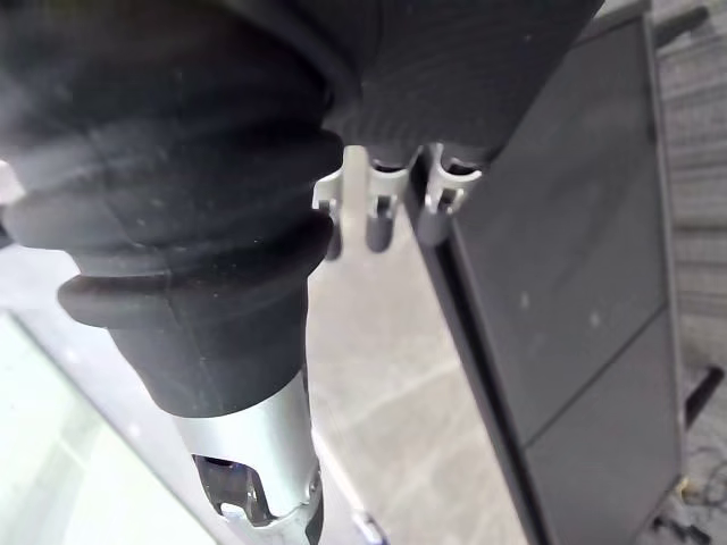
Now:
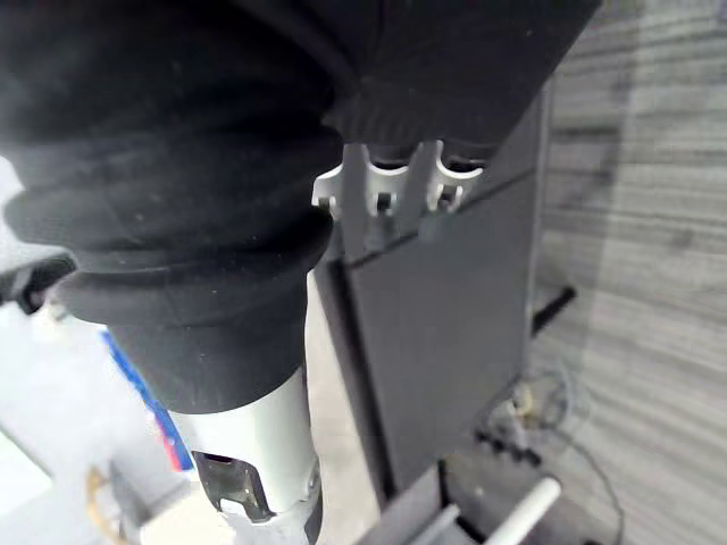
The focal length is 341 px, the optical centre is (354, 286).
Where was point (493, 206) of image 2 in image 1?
[639, 344]
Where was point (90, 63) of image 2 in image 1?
on the gripper
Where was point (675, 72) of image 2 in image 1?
out of view
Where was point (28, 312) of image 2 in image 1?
hidden
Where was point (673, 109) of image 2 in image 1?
out of view
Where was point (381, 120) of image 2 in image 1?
on the gripper
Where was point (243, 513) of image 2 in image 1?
on the gripper
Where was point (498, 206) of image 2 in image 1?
[643, 341]
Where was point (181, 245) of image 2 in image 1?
on the gripper
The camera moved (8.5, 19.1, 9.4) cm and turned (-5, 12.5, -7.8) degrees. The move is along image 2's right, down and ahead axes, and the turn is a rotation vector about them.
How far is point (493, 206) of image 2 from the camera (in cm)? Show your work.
Match in image 1: (639, 344)
Lens distortion: small
Corrected for the turn = (639, 344) rotated by (5, -12.5, 7.8) degrees = (521, 336)
Parallax in y = 336 − 206 = 130 px
Pixels from centre = 336 − 286 = 50 px
Depth = (focal length × move down − pixels from centre × move ahead) ÷ parallax = (341 × 19.1 − 50 × 9.4) ÷ 130 = (6513.1 − 470) ÷ 130 = 6043.1 ÷ 130 = 46.5 cm
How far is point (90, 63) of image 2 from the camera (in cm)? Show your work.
Match in image 1: it moves with the camera, so can't triangulate
Depth by eye ≈ 3.7 cm
